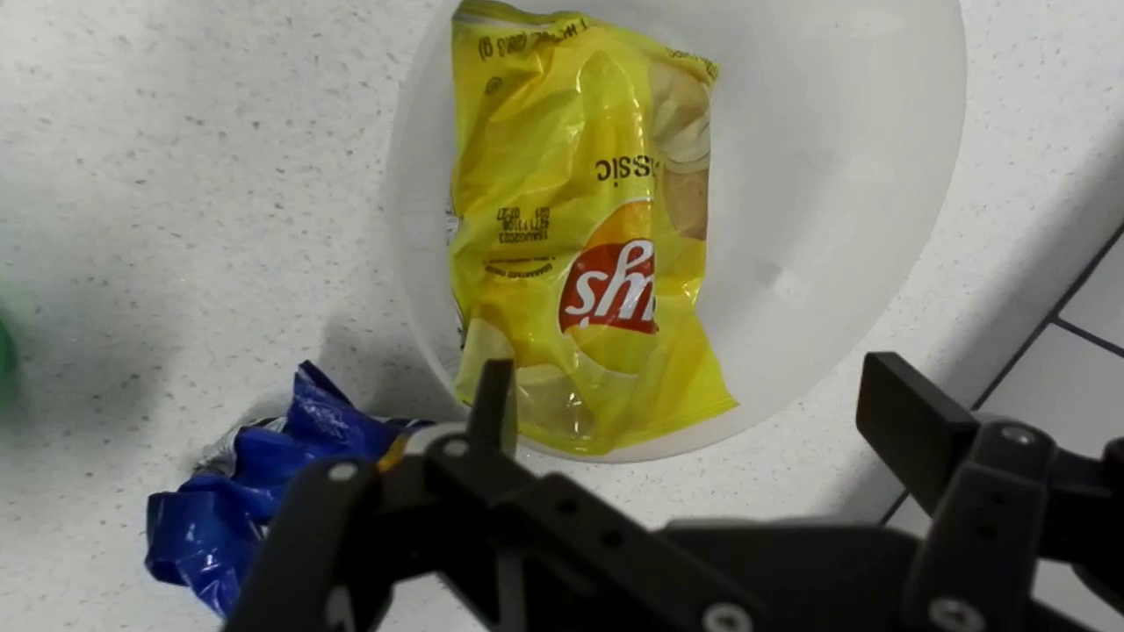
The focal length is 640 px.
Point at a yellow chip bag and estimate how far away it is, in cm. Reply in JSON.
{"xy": [583, 99], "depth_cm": 21.2}
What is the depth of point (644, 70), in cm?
21.6
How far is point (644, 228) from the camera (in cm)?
21.8
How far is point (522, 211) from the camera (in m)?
0.218
